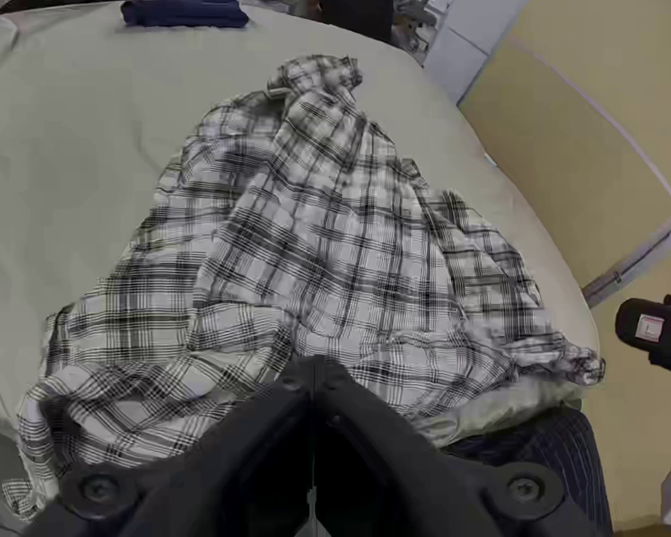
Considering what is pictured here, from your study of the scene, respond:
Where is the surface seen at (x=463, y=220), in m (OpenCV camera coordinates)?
(0.165, -0.058, 0.374)

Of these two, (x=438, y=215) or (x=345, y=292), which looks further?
(x=438, y=215)

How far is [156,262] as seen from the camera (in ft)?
0.751

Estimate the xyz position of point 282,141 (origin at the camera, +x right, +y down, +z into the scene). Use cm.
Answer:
(-5.6, -13.6, 30.8)

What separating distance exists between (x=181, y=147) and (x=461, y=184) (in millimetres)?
452

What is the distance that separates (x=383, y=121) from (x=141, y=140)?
16.84 inches

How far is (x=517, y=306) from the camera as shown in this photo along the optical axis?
31.4 cm

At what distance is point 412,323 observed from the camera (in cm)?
28.3

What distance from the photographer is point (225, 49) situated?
523 millimetres

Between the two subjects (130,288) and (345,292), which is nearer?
(130,288)

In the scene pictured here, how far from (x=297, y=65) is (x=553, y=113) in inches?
36.50

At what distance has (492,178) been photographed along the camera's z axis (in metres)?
0.584

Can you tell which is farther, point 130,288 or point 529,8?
point 529,8

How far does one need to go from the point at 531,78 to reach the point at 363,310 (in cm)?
114.7

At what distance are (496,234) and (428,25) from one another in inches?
159.72

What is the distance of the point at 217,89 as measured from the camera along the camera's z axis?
42.8 cm

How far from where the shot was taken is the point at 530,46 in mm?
807

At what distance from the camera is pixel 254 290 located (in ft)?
0.799

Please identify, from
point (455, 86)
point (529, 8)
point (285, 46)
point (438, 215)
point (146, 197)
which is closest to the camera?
point (146, 197)

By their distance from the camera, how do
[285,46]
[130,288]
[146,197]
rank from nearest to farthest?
[130,288]
[146,197]
[285,46]

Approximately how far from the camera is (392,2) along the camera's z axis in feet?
3.546

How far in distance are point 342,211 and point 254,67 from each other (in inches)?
16.69

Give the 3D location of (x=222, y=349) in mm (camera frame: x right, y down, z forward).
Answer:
(-81, 61, 212)
